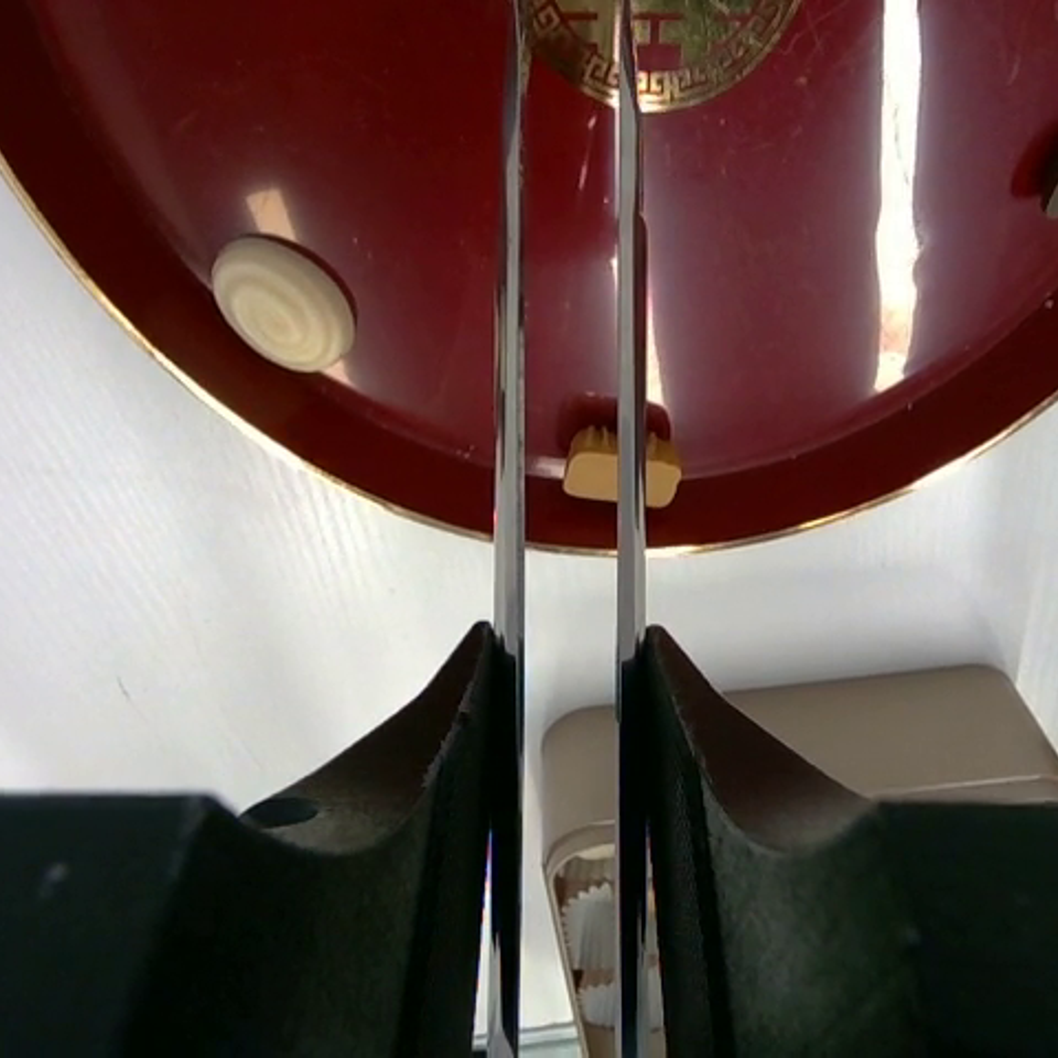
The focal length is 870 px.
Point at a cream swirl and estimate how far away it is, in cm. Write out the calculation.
Pixel: (283, 303)
Edges: (245, 340), (319, 267)
Span in the image = sqrt((319 - 245)^2 + (340 - 267)^2) = 104 px
Actual span ≈ 2.6 cm
Depth = focal length * actual span / span in the image = 870 * 2.6 / 104 = 21.8 cm
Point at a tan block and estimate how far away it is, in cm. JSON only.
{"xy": [591, 468], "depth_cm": 24.2}
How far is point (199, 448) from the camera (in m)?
0.256
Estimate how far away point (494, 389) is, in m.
0.246
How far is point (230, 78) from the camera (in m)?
0.199
